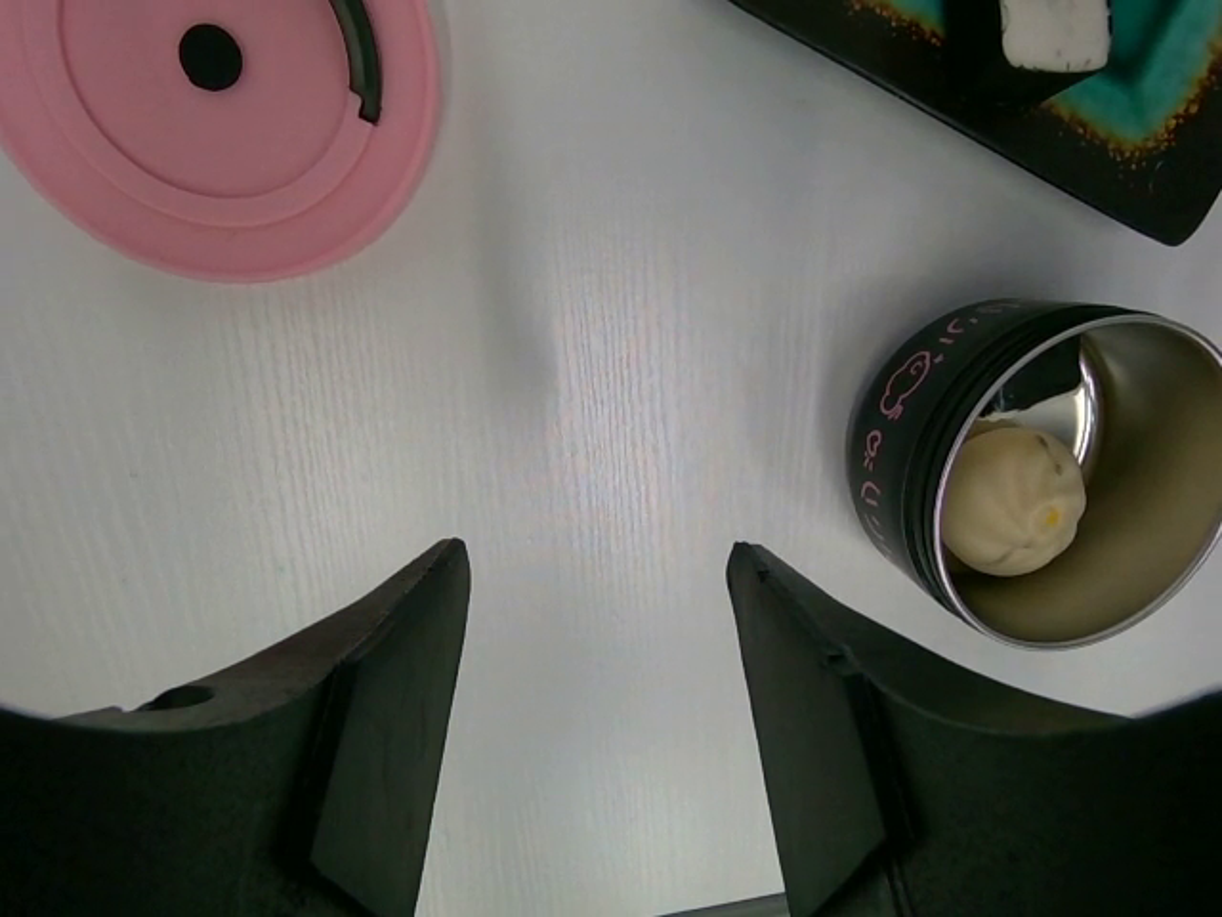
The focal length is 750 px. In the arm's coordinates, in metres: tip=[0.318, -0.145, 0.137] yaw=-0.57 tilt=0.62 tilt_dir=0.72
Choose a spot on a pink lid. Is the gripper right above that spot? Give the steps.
Pink lid: at (222, 138)
Spot straight below the gripper: (539, 424)
Offset right in the picture: about -0.091 m
Offset up in the picture: about 0.090 m
Picture right, in the arm's axes = (cos(yaw), sin(yaw)) = (cos(-0.57), sin(-0.57)) = (0.842, -0.540)
Picture up, in the arm's axes = (-sin(yaw), cos(yaw)) = (0.540, 0.842)
Move = offset right * picture right + offset up * picture up = -0.091 * (0.842, -0.540) + 0.090 * (0.540, 0.842) = (-0.028, 0.125) m
Target = tip + move = (0.318, -0.145) + (-0.028, 0.125) = (0.290, -0.020) m
Length of the move = sqrt((-0.028)^2 + 0.125^2) = 0.128 m
Lined up (within 0.02 m)? 0.128 >= 0.02, so no
